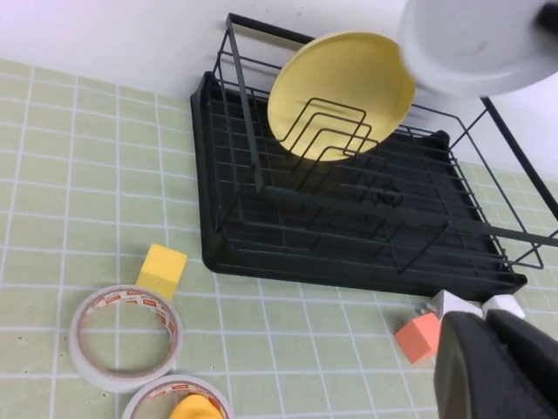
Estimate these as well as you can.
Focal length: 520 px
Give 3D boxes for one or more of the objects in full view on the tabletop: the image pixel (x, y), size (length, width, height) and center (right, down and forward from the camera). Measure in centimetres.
tape roll: [112, 381], [9.3, 9.1, 1.7], [-13.1, 11.0, 45.2] cm

